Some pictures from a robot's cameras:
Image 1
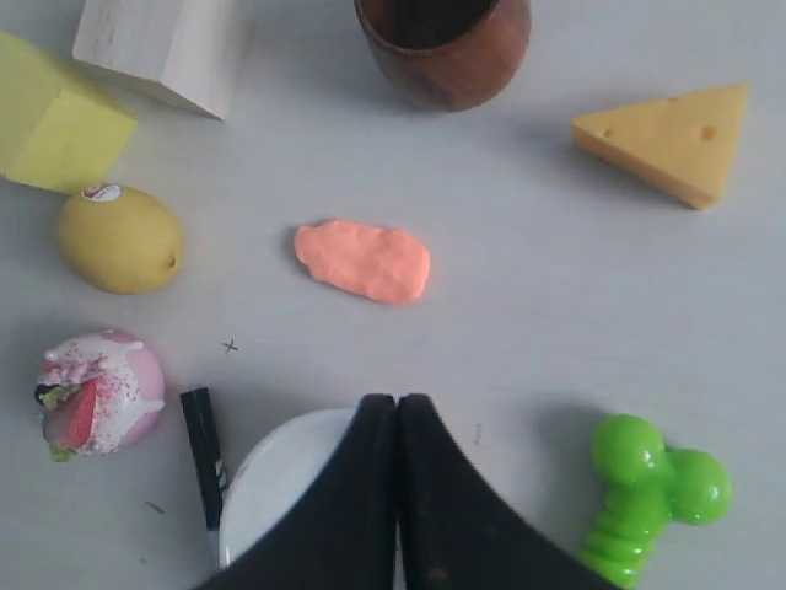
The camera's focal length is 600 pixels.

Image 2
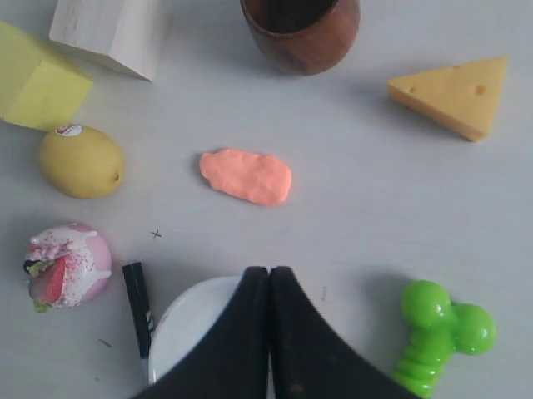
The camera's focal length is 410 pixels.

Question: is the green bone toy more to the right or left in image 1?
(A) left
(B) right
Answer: B

